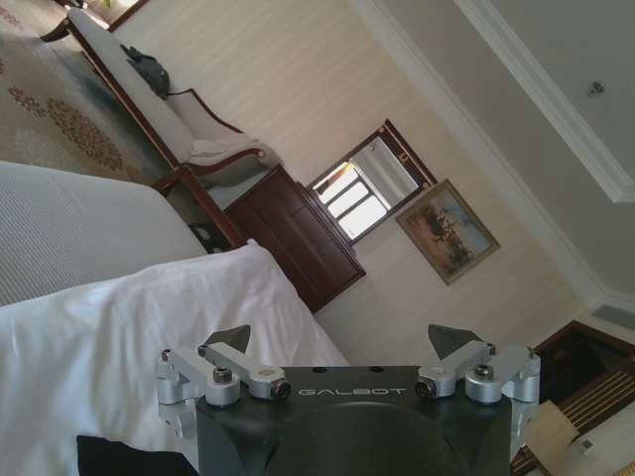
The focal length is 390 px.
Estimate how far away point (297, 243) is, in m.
3.293
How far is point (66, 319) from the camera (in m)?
0.517
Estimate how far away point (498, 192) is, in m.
3.638
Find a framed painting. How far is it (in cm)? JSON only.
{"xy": [448, 233], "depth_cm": 367.3}
